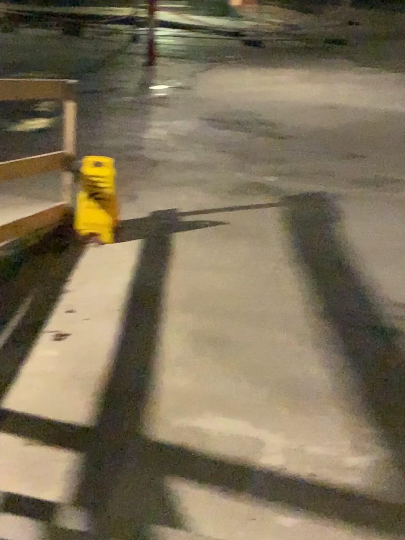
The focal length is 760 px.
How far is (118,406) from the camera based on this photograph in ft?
12.9

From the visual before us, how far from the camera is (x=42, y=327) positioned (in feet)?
15.1

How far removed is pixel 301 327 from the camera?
475 centimetres

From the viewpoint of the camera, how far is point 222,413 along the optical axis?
12.8ft

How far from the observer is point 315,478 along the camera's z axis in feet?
11.3

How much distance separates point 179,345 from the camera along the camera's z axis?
4.50 meters

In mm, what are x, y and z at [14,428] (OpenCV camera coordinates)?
(-893, 752, 3684)

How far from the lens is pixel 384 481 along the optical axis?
3.44m

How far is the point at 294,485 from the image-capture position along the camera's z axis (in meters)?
3.40

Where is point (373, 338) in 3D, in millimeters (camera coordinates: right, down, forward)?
(1052, 422, 4662)

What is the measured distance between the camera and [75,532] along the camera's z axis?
8.54 feet
